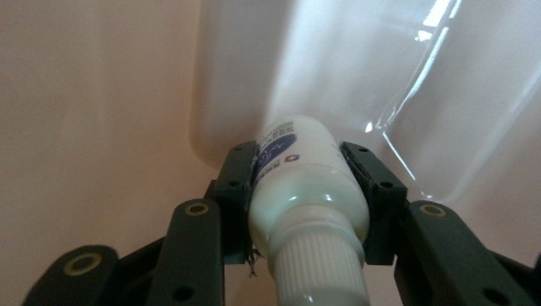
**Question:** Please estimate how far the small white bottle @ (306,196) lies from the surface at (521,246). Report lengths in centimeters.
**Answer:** approx 16.7 cm

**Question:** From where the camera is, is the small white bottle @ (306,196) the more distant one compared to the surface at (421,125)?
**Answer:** nope

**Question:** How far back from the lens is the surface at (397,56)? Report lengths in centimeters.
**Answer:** Close to 11.4 cm.

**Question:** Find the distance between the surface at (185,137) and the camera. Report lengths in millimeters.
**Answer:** It's 139 mm away.

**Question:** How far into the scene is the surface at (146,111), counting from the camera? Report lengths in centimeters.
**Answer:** Somewhere near 13.3 cm.

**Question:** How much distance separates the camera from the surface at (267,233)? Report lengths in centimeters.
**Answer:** About 7.1 cm.

